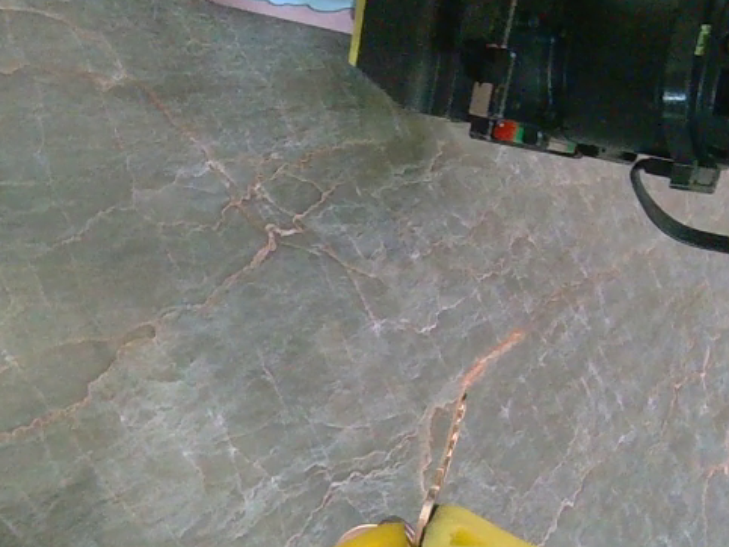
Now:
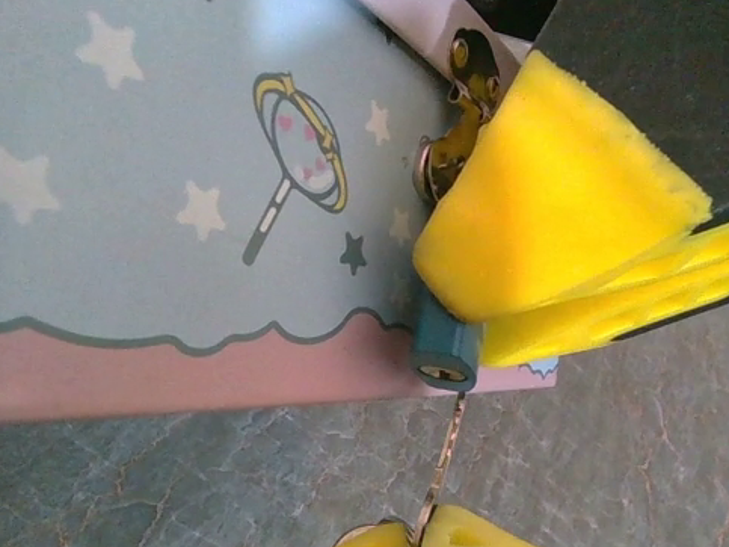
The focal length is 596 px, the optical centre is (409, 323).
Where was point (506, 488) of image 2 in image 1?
[566, 334]
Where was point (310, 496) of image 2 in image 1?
[426, 251]
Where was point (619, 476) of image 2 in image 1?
[654, 380]
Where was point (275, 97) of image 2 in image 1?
out of view
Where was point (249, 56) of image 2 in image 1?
out of view
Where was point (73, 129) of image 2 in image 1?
out of view
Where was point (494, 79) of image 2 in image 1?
moved
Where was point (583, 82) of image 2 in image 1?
out of view
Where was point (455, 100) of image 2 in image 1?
out of view
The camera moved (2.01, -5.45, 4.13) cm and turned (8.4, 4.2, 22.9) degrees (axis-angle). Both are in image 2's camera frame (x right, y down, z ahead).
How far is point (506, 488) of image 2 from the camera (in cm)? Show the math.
Match in image 1: (566, 334)
Lens distortion: small
With the camera's turn undone = (566, 334) rotated by (-8.4, -4.2, -22.9) degrees = (531, 366)
Disparity in y = 366 - 488 = -122 px
Pixels from centre = 366 - 323 = 43 px
Depth = (focal length * move down - pixels from centre * move ahead) / disparity = (596 * (-5.45) - 43 * 4.13) / (-122) = (-3248.2 - 177.59) / (-122) = -3425.79 / (-122) = 28.1 cm
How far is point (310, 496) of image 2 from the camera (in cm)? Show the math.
Match in image 1: (426, 251)
Lens distortion: small
With the camera's turn undone = (426, 251) rotated by (-8.4, -4.2, -22.9) degrees = (371, 344)
Disparity in y = 344 - 496 = -152 px
Pixels from centre = 344 - 323 = 21 px
Depth = (focal length * move down - pixels from centre * move ahead) / disparity = (596 * (-5.45) - 21 * 4.13) / (-152) = (-3248.2 - 86.73) / (-152) = -3334.93 / (-152) = 21.9 cm
